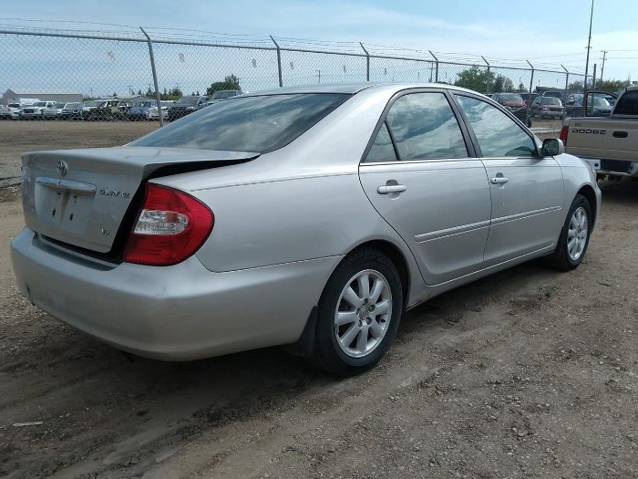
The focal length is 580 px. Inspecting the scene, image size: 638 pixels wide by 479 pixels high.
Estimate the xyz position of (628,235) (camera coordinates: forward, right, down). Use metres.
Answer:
(6.74, 3.61, -0.04)

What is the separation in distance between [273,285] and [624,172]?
7.68 m

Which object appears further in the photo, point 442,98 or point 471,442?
point 442,98

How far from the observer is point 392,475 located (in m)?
2.42

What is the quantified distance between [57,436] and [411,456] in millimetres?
1627

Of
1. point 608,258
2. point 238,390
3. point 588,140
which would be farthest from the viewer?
point 588,140

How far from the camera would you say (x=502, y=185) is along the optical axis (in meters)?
4.10

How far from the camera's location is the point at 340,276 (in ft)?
9.86

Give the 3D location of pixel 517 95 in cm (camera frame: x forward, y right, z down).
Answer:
(2042, 699, -507)

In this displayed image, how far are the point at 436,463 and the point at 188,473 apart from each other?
1.05 meters

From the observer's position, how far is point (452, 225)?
144 inches

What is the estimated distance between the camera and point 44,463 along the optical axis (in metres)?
2.52

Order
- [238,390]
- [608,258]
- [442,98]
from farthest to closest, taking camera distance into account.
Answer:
1. [608,258]
2. [442,98]
3. [238,390]

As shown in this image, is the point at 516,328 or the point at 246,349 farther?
the point at 516,328

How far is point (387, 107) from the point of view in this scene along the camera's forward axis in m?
3.48

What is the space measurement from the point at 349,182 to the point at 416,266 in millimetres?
753

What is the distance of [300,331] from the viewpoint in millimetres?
2898

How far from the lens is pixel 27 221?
128 inches

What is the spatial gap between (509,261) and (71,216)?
3042 millimetres

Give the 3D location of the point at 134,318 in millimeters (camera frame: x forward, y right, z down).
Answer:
(2506, -789, 339)

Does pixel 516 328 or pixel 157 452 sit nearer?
pixel 157 452

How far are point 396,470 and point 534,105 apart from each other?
74.8 feet

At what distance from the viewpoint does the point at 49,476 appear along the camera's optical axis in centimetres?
243
